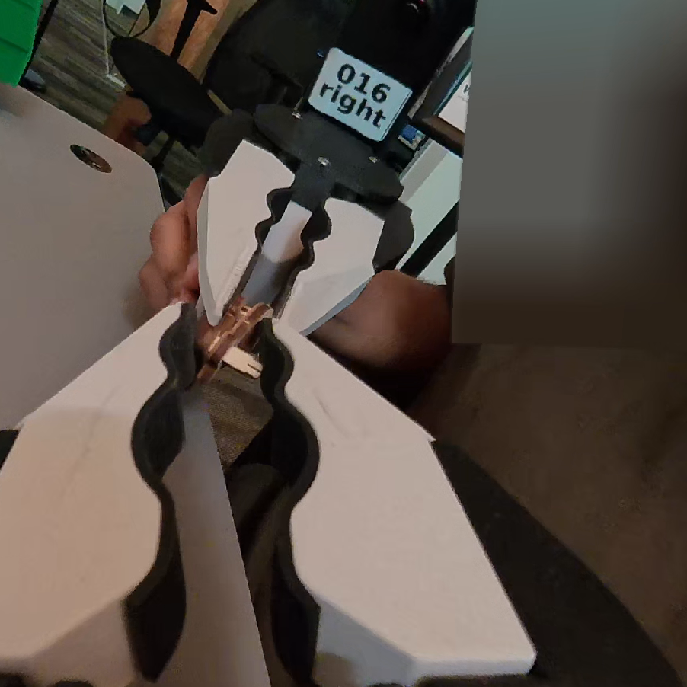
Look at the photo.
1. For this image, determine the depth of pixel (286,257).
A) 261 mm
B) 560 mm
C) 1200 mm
A) 261 mm
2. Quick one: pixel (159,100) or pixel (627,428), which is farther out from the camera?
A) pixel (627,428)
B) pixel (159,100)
B) pixel (159,100)
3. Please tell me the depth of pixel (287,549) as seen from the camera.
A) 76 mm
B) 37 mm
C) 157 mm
A) 76 mm
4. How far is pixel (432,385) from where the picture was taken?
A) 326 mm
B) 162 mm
A) 326 mm
